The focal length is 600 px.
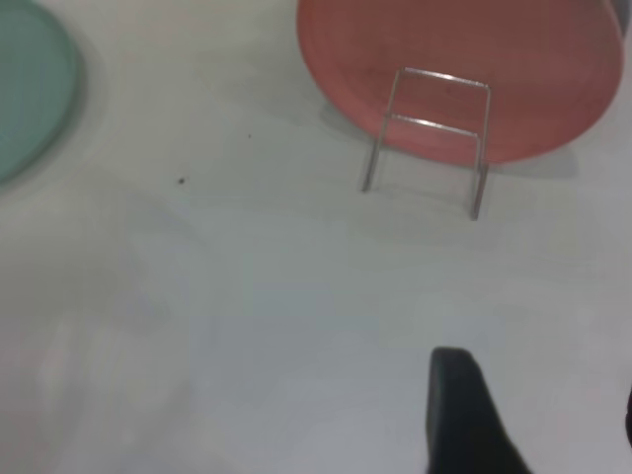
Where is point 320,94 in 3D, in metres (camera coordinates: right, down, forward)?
(0.008, -0.125, 0.507)

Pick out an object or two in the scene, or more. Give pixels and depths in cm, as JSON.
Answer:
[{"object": "rack", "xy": [434, 125], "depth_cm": 45.2}]

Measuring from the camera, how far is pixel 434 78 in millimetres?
427

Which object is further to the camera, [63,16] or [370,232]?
[63,16]

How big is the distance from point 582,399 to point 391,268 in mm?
151

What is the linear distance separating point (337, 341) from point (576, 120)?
21.5 cm

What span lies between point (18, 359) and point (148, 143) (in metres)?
0.20

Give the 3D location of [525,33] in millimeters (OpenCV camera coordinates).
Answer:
(132, -128, 371)

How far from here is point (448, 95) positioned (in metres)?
0.43

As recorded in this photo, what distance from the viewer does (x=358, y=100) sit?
455 mm

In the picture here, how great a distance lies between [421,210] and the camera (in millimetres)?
457

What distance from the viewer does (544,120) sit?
41.0 cm

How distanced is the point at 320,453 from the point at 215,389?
85mm

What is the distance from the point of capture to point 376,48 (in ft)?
1.39

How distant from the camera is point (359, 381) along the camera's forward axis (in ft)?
1.35

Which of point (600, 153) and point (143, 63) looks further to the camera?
point (143, 63)

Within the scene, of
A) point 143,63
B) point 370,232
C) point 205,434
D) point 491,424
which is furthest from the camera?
point 143,63

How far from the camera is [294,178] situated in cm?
48.0
